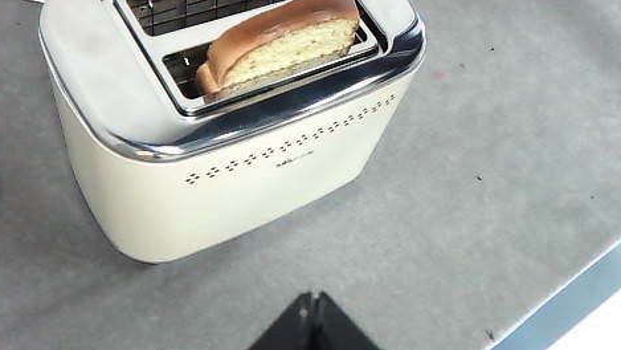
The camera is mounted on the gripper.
the bread at 281,40 measured length ... 0.101 meters
